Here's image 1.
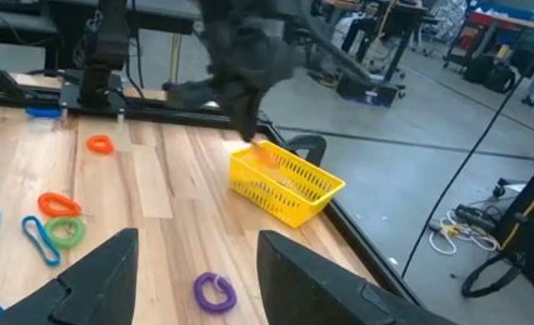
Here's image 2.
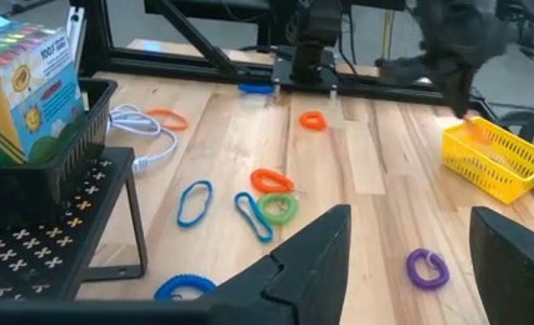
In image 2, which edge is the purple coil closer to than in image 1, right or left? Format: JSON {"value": "right"}
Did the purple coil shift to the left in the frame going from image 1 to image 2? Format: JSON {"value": "no"}
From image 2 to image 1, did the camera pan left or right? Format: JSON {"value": "right"}
